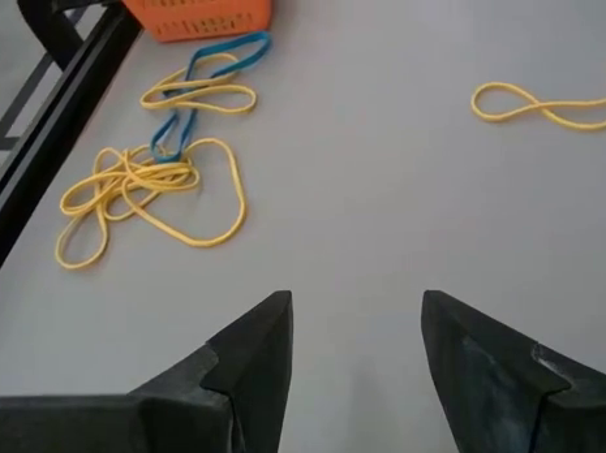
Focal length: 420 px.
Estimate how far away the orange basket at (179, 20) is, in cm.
30.9
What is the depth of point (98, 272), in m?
0.226
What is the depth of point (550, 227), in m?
0.201
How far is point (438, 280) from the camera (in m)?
0.196
